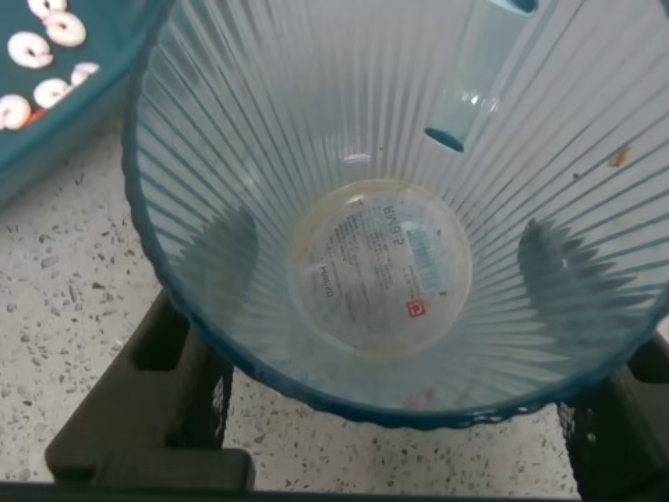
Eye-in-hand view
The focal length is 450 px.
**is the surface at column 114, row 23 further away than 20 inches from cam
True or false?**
false

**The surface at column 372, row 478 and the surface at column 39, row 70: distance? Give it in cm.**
25.2 centimeters

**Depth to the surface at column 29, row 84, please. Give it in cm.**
21.6 centimeters

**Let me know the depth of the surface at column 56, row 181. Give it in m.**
0.213 meters

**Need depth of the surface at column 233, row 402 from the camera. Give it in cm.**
20.9 centimeters

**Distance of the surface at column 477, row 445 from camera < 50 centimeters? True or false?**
true

